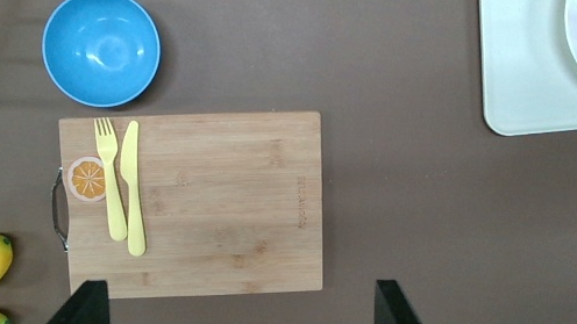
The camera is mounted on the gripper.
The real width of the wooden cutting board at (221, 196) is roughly 323 mm.
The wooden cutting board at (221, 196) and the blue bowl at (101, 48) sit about 239 mm from each other.
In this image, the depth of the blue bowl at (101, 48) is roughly 558 mm.
